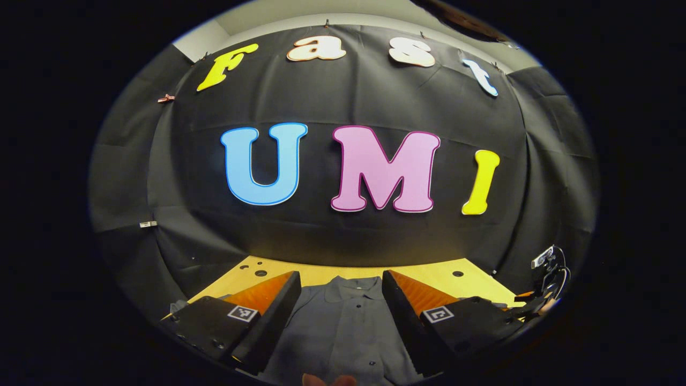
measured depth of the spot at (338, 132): 50.3 cm.
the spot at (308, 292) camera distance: 51.0 cm.
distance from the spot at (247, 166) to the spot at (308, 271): 52.0 cm.
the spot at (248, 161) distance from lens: 52.6 cm.
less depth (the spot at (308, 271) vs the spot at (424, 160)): The spot at (424, 160).
